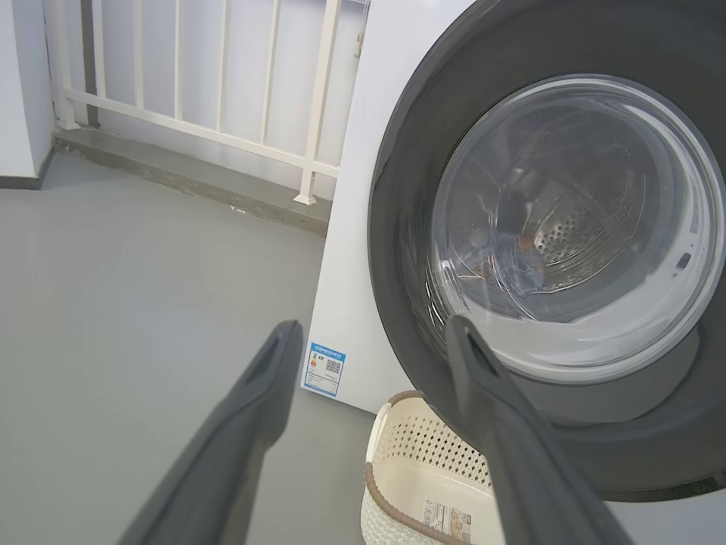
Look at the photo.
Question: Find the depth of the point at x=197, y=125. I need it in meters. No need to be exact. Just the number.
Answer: 1.27

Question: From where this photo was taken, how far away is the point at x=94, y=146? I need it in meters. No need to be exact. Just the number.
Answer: 1.36

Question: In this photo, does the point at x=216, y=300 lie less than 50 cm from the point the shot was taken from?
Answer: No.

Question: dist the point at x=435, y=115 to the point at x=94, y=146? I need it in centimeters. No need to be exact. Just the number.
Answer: 146

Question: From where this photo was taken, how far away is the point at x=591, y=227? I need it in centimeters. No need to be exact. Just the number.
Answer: 45

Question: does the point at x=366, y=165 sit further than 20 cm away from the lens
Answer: Yes.

